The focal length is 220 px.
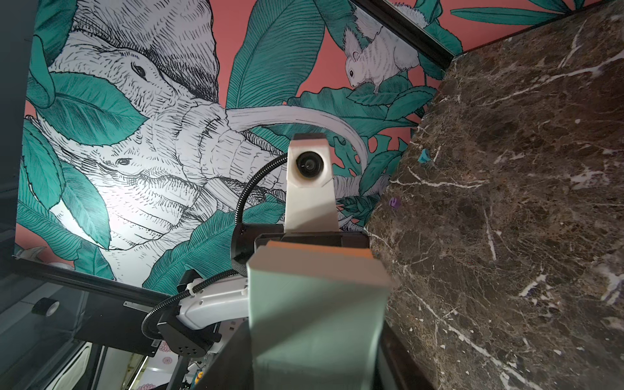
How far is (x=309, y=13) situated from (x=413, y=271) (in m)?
0.604

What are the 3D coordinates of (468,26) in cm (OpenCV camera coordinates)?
(34.9, -35.6, 47.7)

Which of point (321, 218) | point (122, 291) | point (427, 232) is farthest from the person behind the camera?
point (122, 291)

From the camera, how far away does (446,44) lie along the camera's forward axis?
1.818 feet

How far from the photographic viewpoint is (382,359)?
7.1cm

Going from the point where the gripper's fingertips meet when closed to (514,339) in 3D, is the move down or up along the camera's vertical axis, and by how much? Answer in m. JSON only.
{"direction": "down", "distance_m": 0.117}

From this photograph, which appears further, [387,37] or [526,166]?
[387,37]

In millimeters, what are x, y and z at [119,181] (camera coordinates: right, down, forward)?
(-529, -51, 610)

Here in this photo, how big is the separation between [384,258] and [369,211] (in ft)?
0.697

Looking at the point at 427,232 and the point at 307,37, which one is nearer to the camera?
the point at 427,232

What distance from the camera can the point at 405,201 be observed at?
56.1 centimetres

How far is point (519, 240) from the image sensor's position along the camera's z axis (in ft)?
1.024

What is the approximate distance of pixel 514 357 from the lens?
0.910 feet

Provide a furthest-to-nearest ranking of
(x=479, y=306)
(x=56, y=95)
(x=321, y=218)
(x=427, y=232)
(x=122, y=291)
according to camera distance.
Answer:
(x=122, y=291) > (x=56, y=95) > (x=427, y=232) > (x=479, y=306) > (x=321, y=218)

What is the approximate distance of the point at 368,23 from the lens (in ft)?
1.807

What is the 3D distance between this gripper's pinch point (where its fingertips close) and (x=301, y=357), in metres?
0.012

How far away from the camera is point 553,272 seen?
27.1 cm

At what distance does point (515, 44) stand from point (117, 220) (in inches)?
41.06

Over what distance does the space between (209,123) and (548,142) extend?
2.237 feet

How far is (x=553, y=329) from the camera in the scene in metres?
0.255

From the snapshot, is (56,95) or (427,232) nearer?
(427,232)

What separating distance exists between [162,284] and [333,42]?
87.0cm

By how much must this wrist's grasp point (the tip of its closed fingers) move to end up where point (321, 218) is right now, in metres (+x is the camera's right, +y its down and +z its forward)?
(0.009, -0.038, 0.070)

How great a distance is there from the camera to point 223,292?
1.090 feet

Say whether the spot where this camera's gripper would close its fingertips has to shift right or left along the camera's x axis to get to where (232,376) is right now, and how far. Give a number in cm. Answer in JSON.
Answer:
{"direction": "left", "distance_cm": 2.3}

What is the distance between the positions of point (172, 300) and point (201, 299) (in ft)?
0.183

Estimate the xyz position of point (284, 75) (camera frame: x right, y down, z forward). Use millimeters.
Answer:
(-63, -301, 566)
